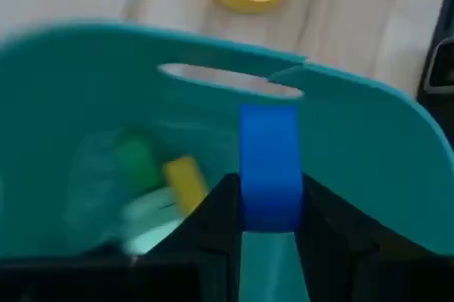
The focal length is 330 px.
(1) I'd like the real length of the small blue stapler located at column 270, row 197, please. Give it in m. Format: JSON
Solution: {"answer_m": 0.038}
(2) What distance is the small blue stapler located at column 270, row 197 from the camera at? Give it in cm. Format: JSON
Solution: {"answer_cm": 9.0}
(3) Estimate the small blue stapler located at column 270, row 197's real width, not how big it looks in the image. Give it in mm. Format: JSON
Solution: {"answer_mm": 17}
